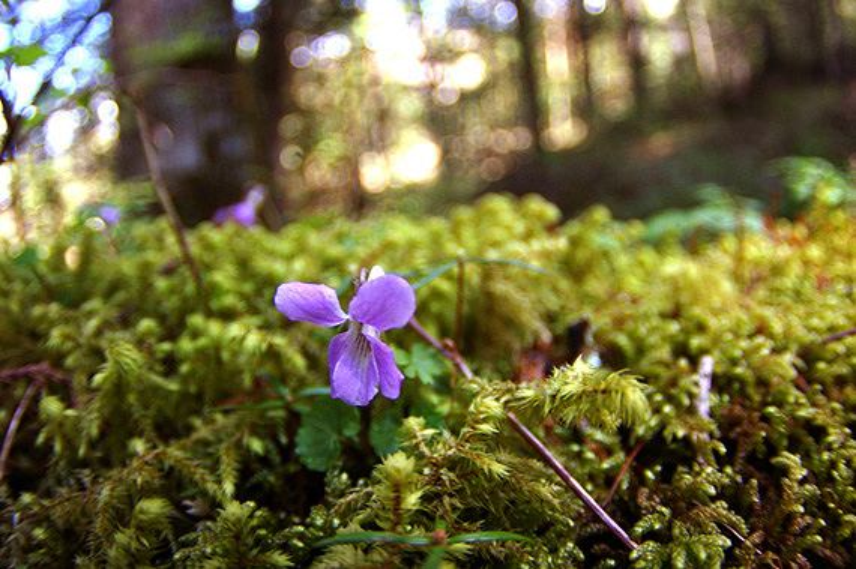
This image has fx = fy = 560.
<question>How much distance separates the camera from the purple violet flower at x=361, y=335 (centimetres)? Roughly is fine.</question>
<answer>8</answer>
<question>Of point x=177, y=406 and the dry stick at x=533, y=440, which one is farther from the camera?</question>
<answer>point x=177, y=406</answer>
<question>Range to the green leaf at x=374, y=539 (centimetres)? Roughly is fine.</question>
<answer>7</answer>
<question>Please tell me the depth of point x=742, y=376 as seen from the camera. Report lengths in centimetres. Roughly is fine.</question>
<answer>10</answer>
<question>Is the distance from the camera to the flower petal at x=352, y=370 greater than the distance to point x=721, y=383? Yes or no?</question>
<answer>no</answer>
<question>Tell me the distance from the camera to point x=760, y=455. Report lengths in centimetres. Roughly is fine.</question>
<answer>9</answer>
<question>Next, the distance between the purple violet flower at x=361, y=335 and the dry stick at x=533, y=440. Report lengths in centimetres. Roughly is fine.</question>
<answer>3</answer>
